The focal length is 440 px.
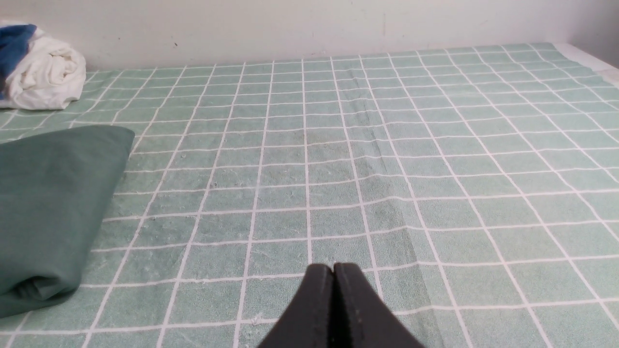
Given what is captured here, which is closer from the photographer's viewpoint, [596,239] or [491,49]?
[596,239]

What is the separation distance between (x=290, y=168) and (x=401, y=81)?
28.2 centimetres

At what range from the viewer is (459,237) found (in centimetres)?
34.9

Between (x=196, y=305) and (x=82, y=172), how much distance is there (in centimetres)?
16.1

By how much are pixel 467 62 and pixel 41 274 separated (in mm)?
647

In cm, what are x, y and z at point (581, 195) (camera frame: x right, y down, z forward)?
(23.3, 1.2, 39.1)

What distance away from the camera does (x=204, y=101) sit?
602mm

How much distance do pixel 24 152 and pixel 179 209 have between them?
0.460 feet

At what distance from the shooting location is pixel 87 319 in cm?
29.1

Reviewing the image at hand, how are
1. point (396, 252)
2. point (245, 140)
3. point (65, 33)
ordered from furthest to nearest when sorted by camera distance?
point (65, 33) > point (245, 140) > point (396, 252)

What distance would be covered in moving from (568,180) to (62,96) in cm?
62.5

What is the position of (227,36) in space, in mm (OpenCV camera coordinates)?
(-150, -237, 717)

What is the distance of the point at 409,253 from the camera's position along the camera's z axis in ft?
1.098

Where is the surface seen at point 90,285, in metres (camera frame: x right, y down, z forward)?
(-0.165, 0.075, 0.317)

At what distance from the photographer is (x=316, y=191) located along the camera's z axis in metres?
0.410

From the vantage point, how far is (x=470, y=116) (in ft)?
1.762

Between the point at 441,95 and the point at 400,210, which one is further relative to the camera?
the point at 441,95

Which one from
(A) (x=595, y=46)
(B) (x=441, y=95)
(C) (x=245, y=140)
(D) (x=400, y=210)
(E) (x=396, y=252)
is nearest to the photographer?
(E) (x=396, y=252)

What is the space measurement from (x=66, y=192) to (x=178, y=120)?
225mm

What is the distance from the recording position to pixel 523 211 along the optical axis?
1.230 feet

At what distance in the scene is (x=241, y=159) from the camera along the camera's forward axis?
46.4cm

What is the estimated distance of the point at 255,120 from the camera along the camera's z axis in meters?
0.546

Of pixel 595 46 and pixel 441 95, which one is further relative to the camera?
pixel 595 46
